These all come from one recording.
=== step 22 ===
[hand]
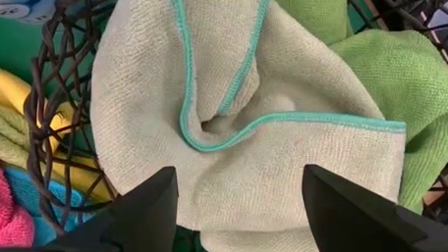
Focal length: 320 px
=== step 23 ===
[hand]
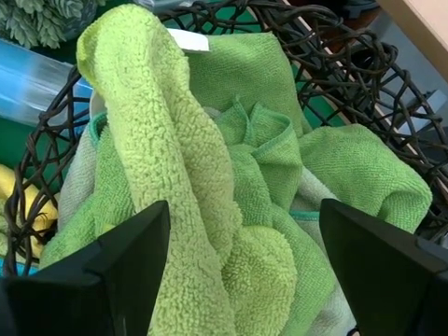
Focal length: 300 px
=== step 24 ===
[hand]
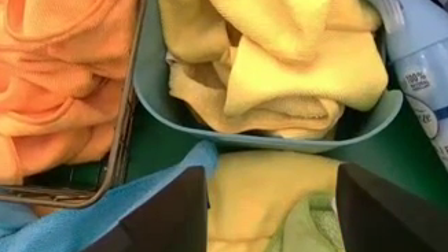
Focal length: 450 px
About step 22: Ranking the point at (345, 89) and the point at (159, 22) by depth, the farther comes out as the point at (345, 89).
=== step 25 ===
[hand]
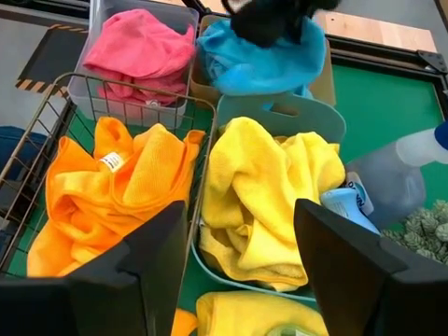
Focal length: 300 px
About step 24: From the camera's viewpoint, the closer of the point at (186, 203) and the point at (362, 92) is the point at (186, 203).
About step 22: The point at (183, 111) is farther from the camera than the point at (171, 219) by 3.7 inches.
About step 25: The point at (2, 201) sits 14.6 inches from the camera.
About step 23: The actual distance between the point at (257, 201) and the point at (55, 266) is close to 5.9 inches.
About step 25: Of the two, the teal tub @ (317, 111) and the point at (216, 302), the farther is the teal tub @ (317, 111).
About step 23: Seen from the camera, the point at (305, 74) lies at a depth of 11.5 inches.
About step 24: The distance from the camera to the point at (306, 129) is 12.8 inches.
